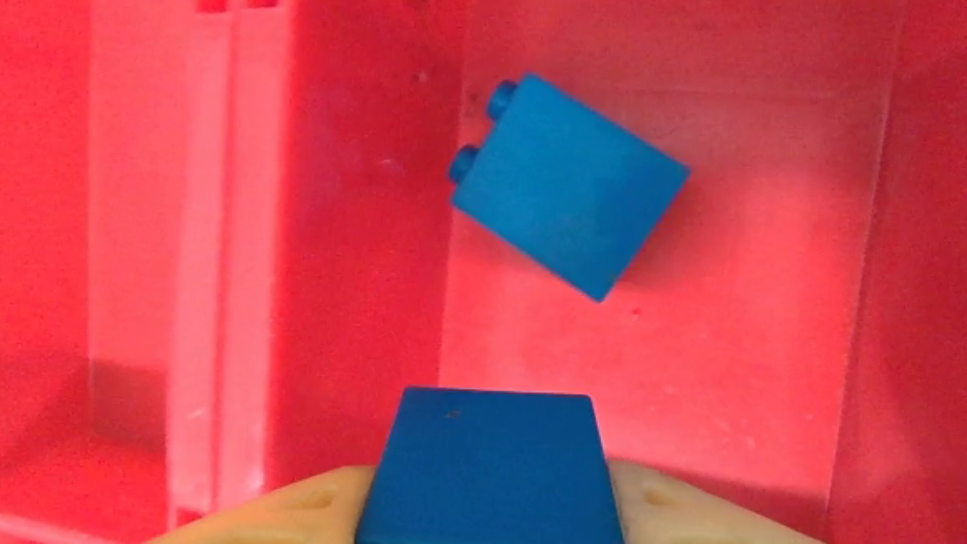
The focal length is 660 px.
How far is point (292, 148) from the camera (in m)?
0.10
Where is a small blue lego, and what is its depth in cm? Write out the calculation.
Position in the image: (491, 538)
Edges: (358, 527), (619, 527)
Apparent size = 619 - 358 = 261 px
Actual size ≈ 2.9 cm
Distance from the camera = focal length * actual size / apparent size = 660 * 2.9 / 261 = 7.3 cm
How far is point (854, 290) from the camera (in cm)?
14.6
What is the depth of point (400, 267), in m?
0.15
